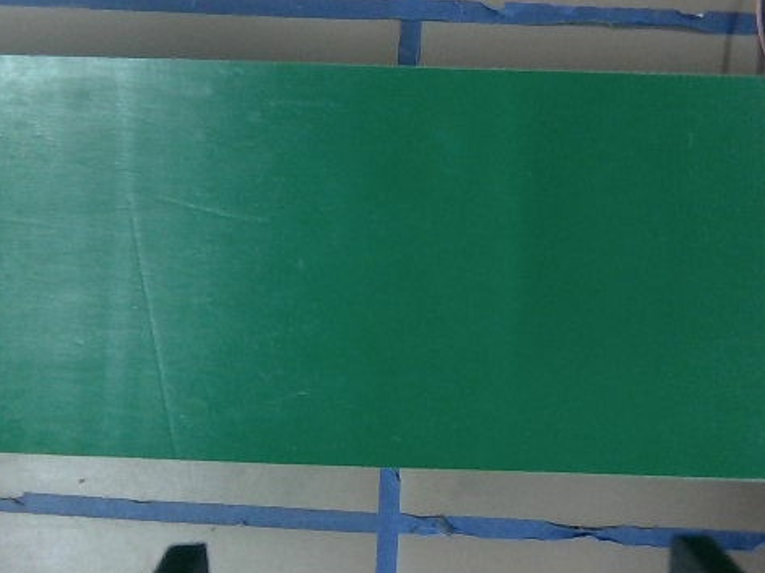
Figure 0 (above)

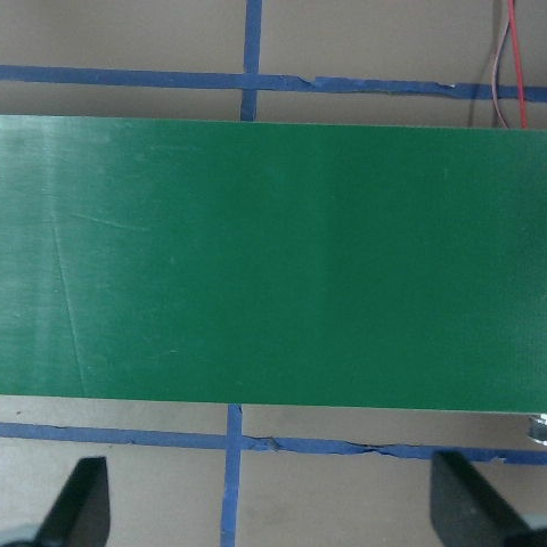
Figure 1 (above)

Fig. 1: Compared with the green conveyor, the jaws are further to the right in the image.
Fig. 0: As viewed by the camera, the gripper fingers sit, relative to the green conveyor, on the right.
